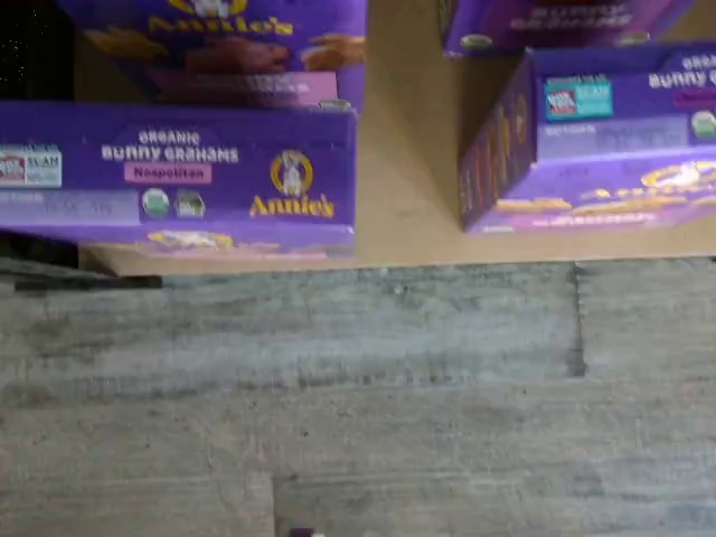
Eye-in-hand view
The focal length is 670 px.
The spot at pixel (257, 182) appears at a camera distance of 9.9 inches.
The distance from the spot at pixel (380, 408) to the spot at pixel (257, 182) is 11.8 inches.
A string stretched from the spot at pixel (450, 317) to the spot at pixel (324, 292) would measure 3.9 inches.
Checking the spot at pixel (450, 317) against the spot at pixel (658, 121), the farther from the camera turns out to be the spot at pixel (450, 317).
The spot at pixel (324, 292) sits 20.5 inches from the camera.
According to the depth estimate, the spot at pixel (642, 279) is 20.5 inches from the camera.
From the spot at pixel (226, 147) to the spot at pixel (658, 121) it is 6.4 inches.
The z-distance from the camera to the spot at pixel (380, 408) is 20.2 inches.
